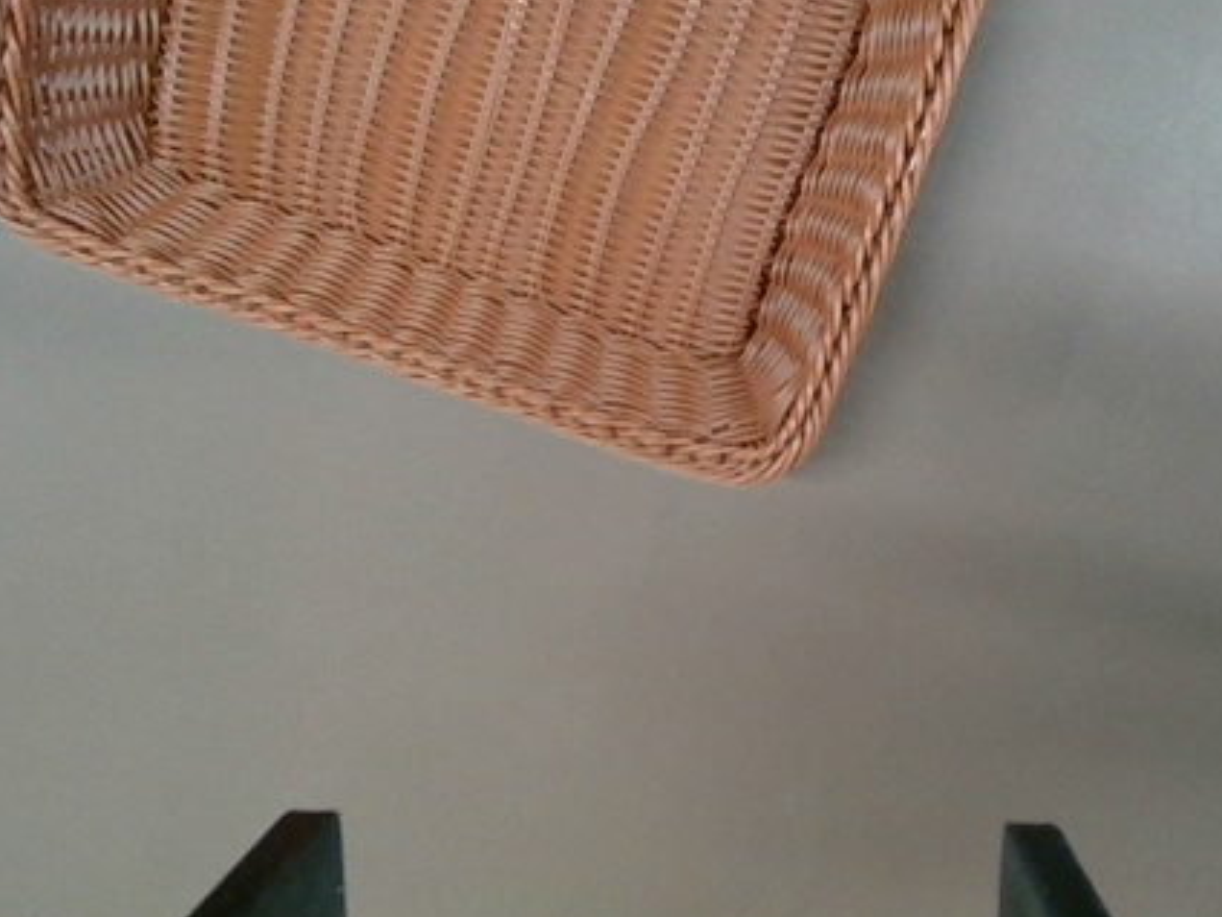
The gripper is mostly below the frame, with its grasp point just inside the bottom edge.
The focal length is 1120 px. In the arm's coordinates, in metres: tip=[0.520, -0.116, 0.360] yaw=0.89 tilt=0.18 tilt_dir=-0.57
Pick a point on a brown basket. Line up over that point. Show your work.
Brown basket: pixel (520, 79)
Where the gripper would land: (703, 404)
Error right in the image ≈ -0.072 m
Error up in the image ≈ 0.137 m
Image right, in the arm's axes = (cos(yaw), sin(yaw)) = (cos(0.89), sin(0.89)) = (0.629, 0.777)
Image up, in the arm's axes = (-sin(yaw), cos(yaw)) = (-0.777, 0.629)
Move = error right · image right + error up · image up = -0.072 · (0.629, 0.777) + 0.137 · (-0.777, 0.629) = (-0.152, 0.030) m
New position = tip + move = (0.520, -0.116) + (-0.152, 0.030) = (0.368, -0.086) m
Length of the move = √((-0.152)² + 0.030²) = 0.155 m
Lined up before the move (within 0.02 m)? 0.155 ≥ 0.02, so no
